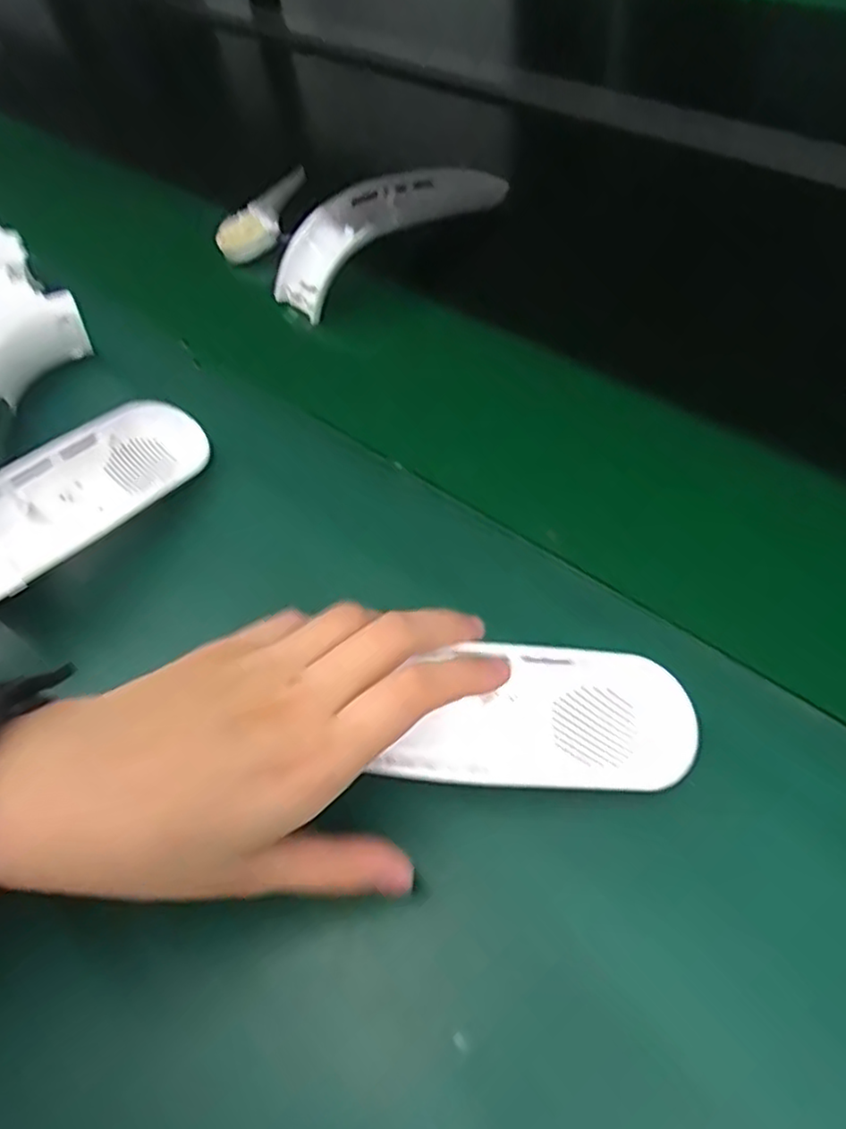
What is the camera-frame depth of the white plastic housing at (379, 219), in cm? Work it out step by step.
Opposite edges: (278, 304), (482, 171)
Real size across the view: about 17.6 cm
Apparent size = sqrt((482 - 278)^2 + (304 - 171)^2) = 244 px
Focal length: about 710 px
Depth = focal length * real size / apparent size = 710 * 17.6 / 244 = 51.2 cm
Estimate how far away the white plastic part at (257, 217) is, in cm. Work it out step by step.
Opposite edges: (215, 243), (305, 179)
Real size across the view: about 8.5 cm
Apparent size = sqrt((305 - 215)^2 + (243 - 179)^2) = 110 px
Depth = focal length * real size / apparent size = 710 * 8.5 / 110 = 54.9 cm
